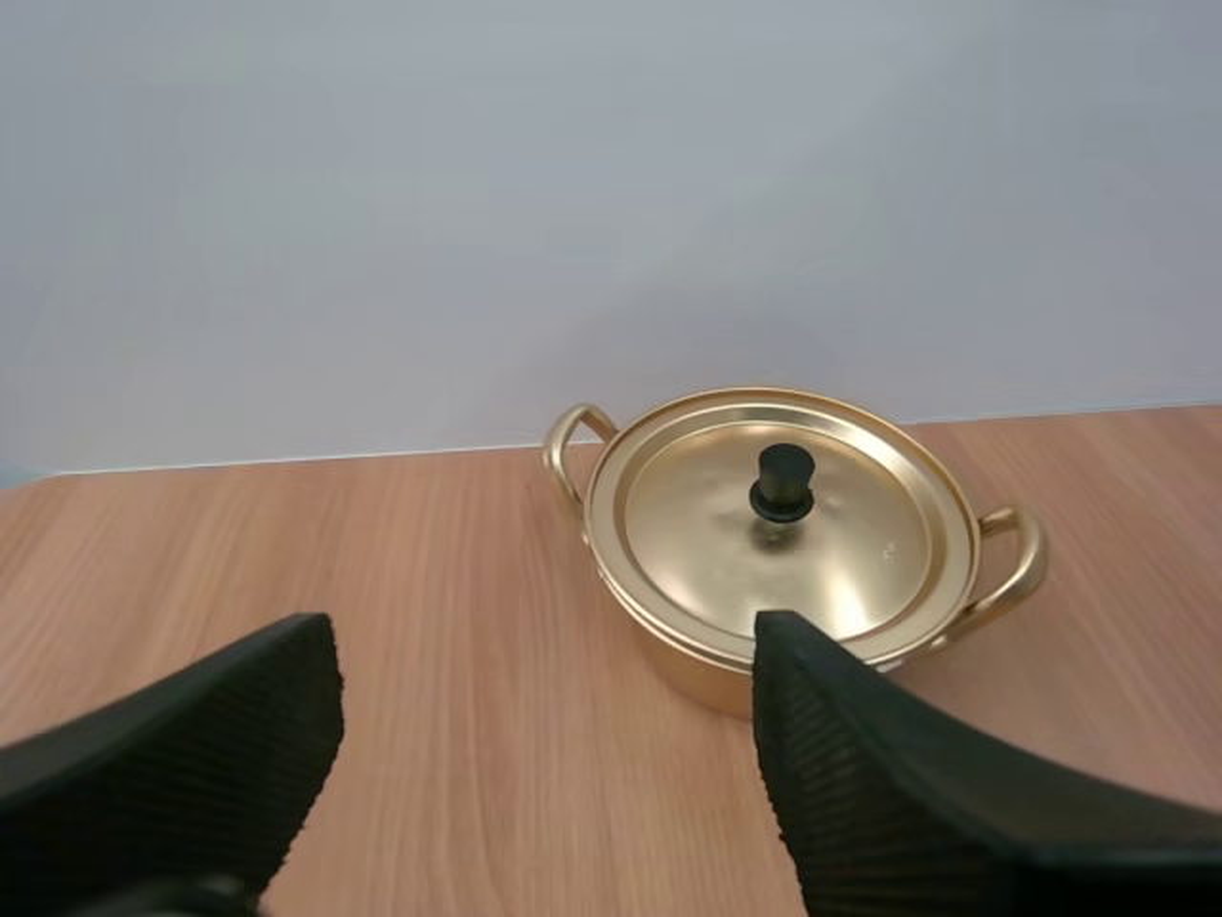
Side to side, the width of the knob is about 2.3 cm.
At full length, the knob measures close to 3.4 cm.
